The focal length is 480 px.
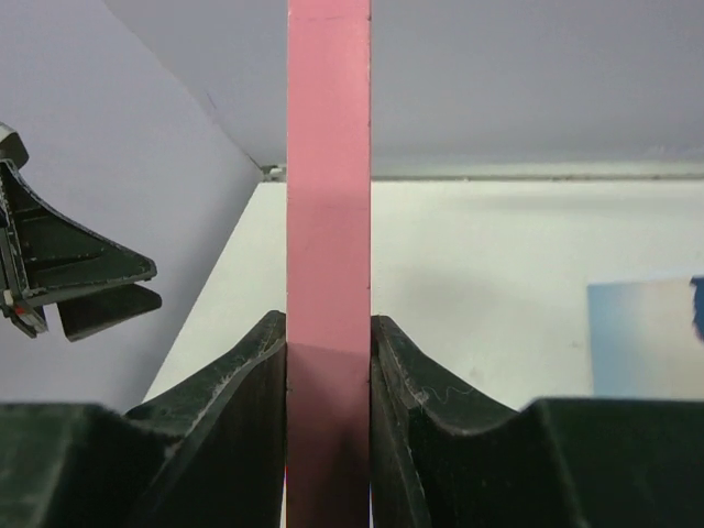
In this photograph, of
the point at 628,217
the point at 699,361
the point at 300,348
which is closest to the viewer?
the point at 300,348

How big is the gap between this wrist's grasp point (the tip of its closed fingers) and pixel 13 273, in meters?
0.247

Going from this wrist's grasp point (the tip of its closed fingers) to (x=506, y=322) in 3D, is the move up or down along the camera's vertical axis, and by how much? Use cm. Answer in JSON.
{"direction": "down", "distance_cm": 4.6}

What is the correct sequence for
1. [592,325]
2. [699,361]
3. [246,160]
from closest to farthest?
[699,361]
[592,325]
[246,160]

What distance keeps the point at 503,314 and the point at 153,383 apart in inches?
21.08

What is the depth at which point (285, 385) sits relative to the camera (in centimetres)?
11.3

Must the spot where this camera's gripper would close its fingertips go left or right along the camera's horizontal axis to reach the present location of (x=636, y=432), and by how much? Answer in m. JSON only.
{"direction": "right", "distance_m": 0.027}

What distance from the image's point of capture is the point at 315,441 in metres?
0.111

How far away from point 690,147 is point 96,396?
0.838 metres

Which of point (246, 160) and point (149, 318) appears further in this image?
point (246, 160)

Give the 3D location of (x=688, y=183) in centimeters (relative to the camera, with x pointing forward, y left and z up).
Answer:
(51.1, -35.6, 8.6)

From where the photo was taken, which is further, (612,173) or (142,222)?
(142,222)

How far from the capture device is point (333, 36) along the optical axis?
119mm

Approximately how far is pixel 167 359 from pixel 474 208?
51.8 centimetres

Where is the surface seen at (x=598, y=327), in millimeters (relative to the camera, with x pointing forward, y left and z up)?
(473, -242, -62)

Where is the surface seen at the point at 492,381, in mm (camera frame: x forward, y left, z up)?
(497, -144, -121)

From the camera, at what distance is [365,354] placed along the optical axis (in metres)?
0.112

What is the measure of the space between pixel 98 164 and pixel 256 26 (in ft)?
0.988

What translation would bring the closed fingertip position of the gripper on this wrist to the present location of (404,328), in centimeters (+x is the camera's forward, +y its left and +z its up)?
(42.9, -7.0, -5.9)

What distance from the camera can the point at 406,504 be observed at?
6.2 cm

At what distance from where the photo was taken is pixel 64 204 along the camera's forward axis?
25.27 inches

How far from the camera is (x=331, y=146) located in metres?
0.117

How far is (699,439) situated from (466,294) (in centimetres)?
54.2

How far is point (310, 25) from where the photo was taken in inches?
4.69

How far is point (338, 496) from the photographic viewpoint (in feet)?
0.362

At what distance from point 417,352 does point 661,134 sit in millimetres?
543

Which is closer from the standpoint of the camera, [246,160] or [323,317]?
[323,317]
